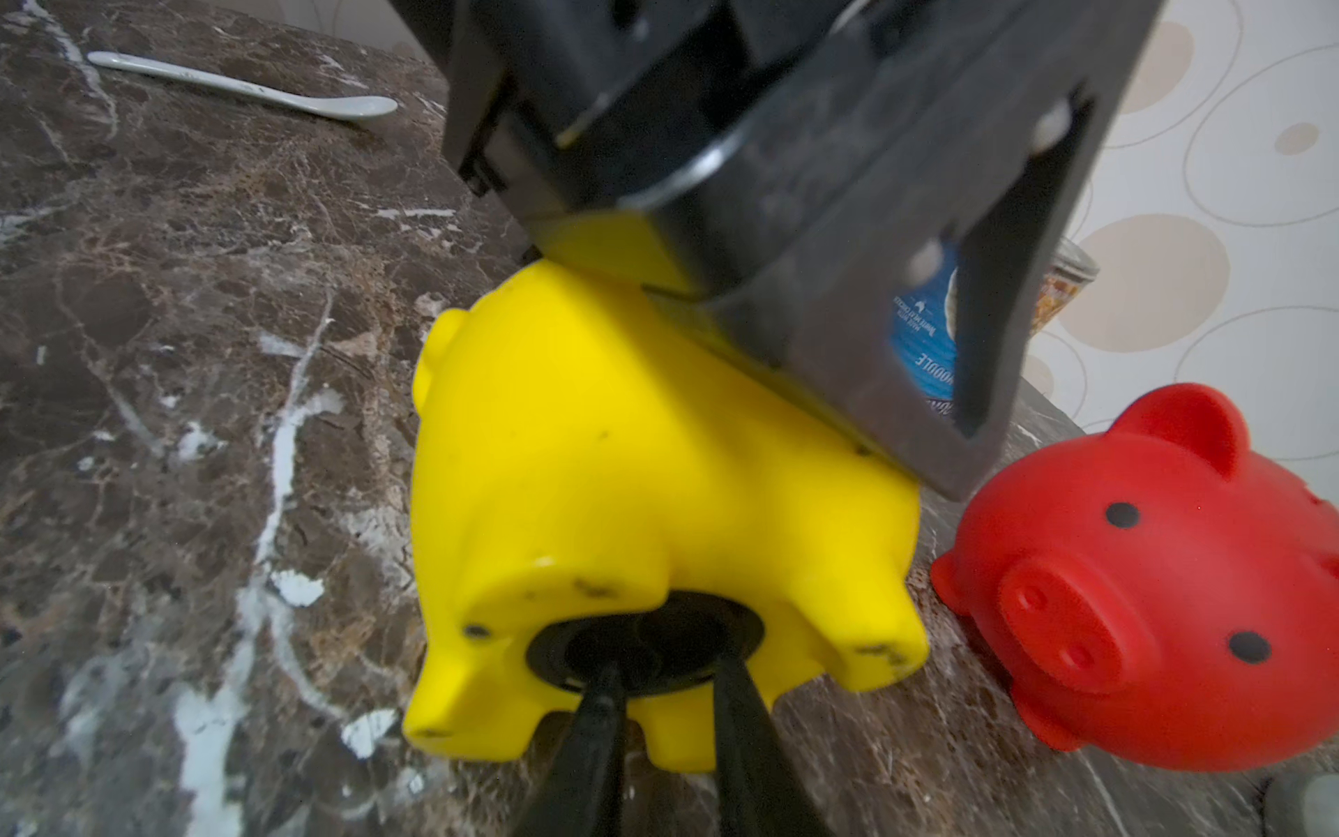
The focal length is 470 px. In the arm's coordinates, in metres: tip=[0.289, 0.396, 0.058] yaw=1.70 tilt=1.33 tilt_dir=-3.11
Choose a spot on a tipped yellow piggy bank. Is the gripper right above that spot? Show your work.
Tipped yellow piggy bank: at (616, 464)
Spot straight below the gripper: (669, 683)
Gap right in the image ≈ -0.025 m
Gap up in the image ≈ 0.009 m
Image right, in the arm's axes = (cos(yaw), sin(yaw)) = (cos(1.70), sin(1.70)) = (-0.129, 0.992)
Image up, in the arm's axes = (-sin(yaw), cos(yaw)) = (-0.992, -0.129)
Move = gap right · image right + gap up · image up = -0.025 · (-0.129, 0.992) + 0.009 · (-0.992, -0.129) = (-0.006, -0.026) m
Goal = tip + move = (0.289, 0.396) + (-0.006, -0.026) = (0.283, 0.370) m
Length of the move = √((-0.006)² + (-0.026)²) = 0.027 m
Lined up (within 0.02 m)? 0.027 ≥ 0.02, so no
